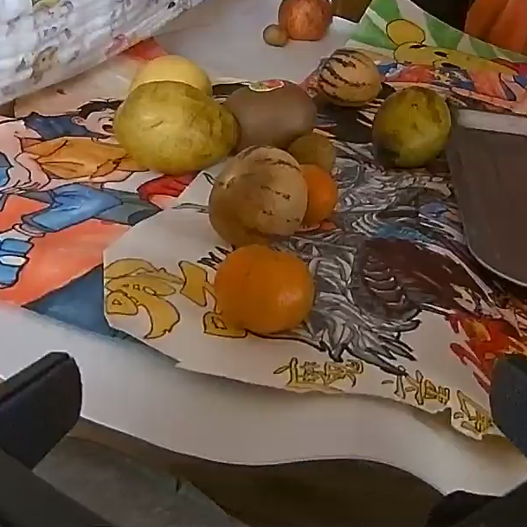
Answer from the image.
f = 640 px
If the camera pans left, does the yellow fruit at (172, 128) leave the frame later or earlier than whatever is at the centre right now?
later
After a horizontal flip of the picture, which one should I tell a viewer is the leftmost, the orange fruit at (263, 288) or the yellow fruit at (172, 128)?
the orange fruit
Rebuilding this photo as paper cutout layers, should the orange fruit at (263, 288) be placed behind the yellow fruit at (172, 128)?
no
